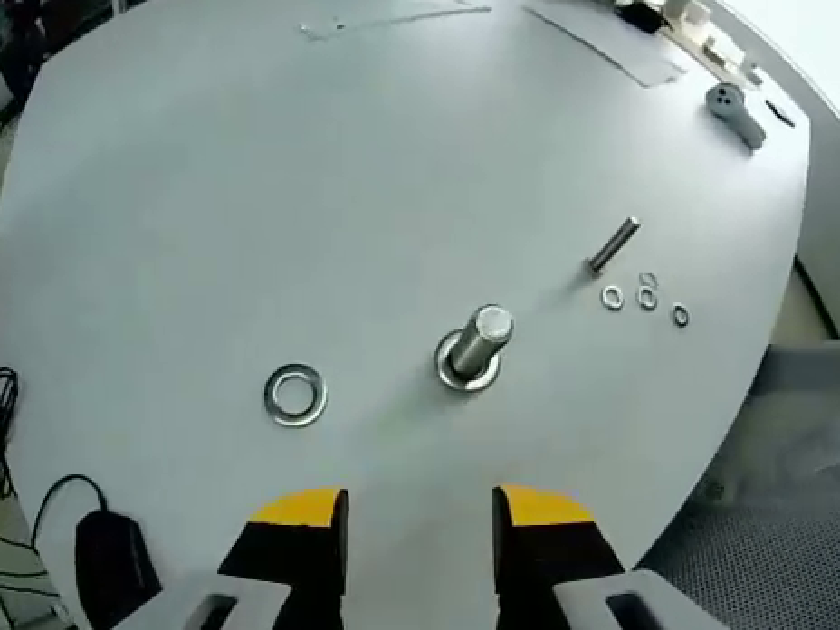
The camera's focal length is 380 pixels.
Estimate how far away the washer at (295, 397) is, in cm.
21.5
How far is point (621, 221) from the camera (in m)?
0.286
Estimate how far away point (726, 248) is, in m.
0.298
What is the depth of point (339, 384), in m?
0.211
